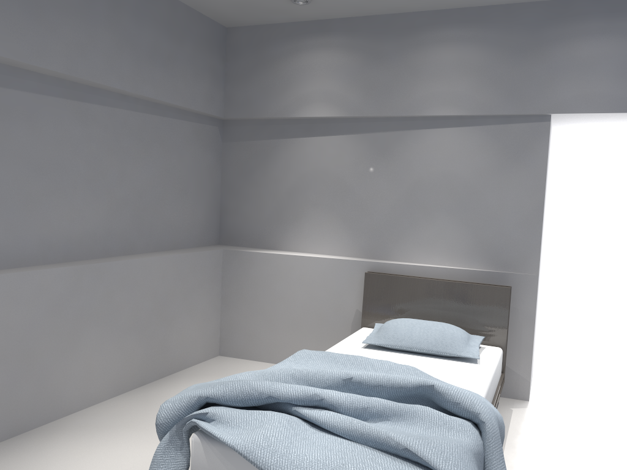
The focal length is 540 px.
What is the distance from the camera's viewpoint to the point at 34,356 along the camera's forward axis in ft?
9.91

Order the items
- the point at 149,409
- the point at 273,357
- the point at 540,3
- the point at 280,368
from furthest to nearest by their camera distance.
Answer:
the point at 273,357 → the point at 540,3 → the point at 149,409 → the point at 280,368

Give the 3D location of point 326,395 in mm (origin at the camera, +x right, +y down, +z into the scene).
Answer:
(51, 655, 2221)

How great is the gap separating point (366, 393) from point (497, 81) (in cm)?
245

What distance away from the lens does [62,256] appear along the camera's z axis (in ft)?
10.8

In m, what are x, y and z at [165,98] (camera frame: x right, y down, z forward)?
(-1.06, -0.98, 3.89)

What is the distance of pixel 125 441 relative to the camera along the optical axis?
9.68ft

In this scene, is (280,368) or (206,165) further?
(206,165)

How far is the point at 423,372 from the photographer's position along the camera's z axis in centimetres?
288

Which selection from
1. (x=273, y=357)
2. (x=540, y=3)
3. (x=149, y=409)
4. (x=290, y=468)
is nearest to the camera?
(x=290, y=468)

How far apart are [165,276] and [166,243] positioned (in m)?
0.37

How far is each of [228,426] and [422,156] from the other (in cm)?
263

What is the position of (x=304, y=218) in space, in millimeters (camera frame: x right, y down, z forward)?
(-78, -139, 4481)

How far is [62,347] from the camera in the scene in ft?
10.4

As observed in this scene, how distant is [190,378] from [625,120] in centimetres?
359

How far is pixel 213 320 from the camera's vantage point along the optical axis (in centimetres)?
445

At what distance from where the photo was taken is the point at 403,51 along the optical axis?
13.2ft

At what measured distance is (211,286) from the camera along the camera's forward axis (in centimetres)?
440

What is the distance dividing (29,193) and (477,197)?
2.91 metres

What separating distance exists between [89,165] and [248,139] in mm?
1536

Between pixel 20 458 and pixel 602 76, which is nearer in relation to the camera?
pixel 20 458

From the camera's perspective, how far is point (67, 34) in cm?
306

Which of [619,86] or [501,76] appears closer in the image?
[619,86]
